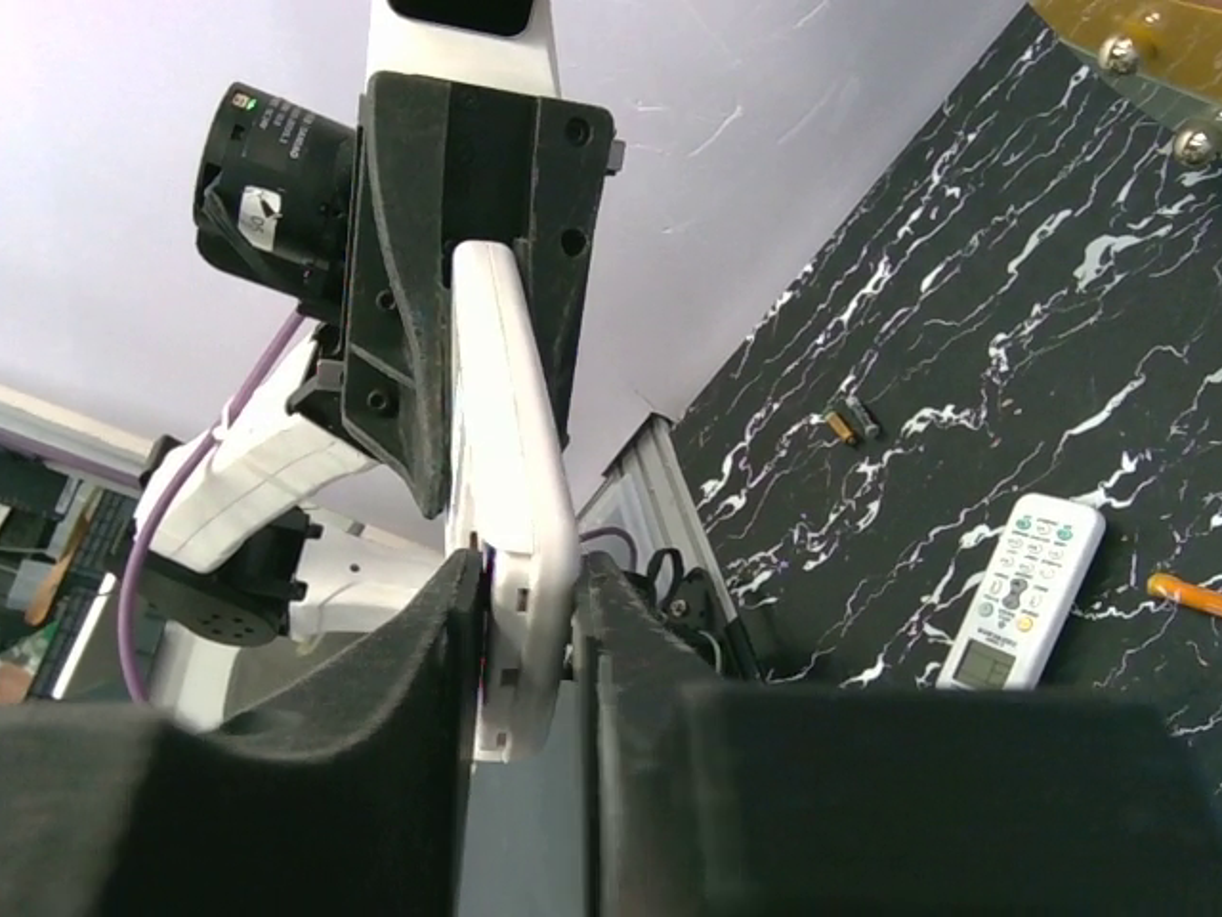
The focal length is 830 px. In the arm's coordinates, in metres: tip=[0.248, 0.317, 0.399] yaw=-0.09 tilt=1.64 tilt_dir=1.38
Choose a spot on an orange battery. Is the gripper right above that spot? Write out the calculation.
Orange battery: at (1169, 587)
Going straight down, the gripper lands at: (528, 564)
Error right in the picture ≈ 0.012 m
Error up in the picture ≈ 0.152 m, ignoring height (the point only appears below the landing spot because of the viewpoint)
Picture right, in the arm's axes = (cos(yaw), sin(yaw)) = (cos(-0.09), sin(-0.09)) = (0.996, -0.090)
Picture up, in the arm's axes = (-sin(yaw), cos(yaw)) = (0.090, 0.996)
Move = error right × picture right + error up × picture up = 0.012 × (0.996, -0.090) + 0.152 × (0.090, 0.996) = (0.026, 0.150) m
Goal = tip + move = (0.248, 0.317) + (0.026, 0.150) = (0.274, 0.467) m
Distance to move = √(0.026² + 0.150²) = 0.152 m
Lined up (within 0.02 m)? 0.152 ≥ 0.02, so no
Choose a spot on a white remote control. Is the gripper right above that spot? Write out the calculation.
White remote control: at (1051, 535)
Going straight down, the gripper lands at: (528, 564)
Error right in the picture ≈ -0.019 m, ignoring height (the point only appears right of the landing spot because of the viewpoint)
Error up in the picture ≈ 0.202 m
Picture right, in the arm's axes = (cos(yaw), sin(yaw)) = (cos(-0.09), sin(-0.09)) = (0.996, -0.090)
Picture up, in the arm's axes = (-sin(yaw), cos(yaw)) = (0.090, 0.996)
Move = error right × picture right + error up × picture up = -0.019 × (0.996, -0.090) + 0.202 × (0.090, 0.996) = (-0.001, 0.203) m
Goal = tip + move = (0.248, 0.317) + (-0.001, 0.203) = (0.247, 0.520) m
Distance to move = √((-0.001)² + 0.203²) = 0.203 m
Lined up (within 0.02 m)? 0.203 ≥ 0.02, so no
